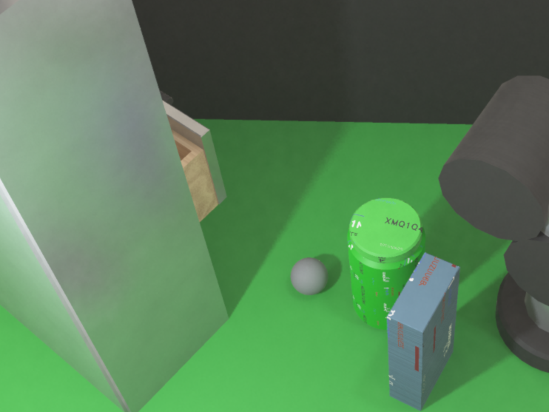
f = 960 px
> Which is nearer to us in this shot, the ball at (x=309, y=276) or the box at (x=422, y=330)?
box
> camera to the jar at (x=382, y=256) distance pls
(Unit: inches) Round it. Digits only.
37
> I'd like the distance from the camera to the spot at (x=545, y=154). (Unit: inches) Round it. Digits only.
33
> Which is closer to the camera if you compare the spot at (x=440, y=249) and the spot at (x=53, y=169)?
spot at (x=53, y=169)
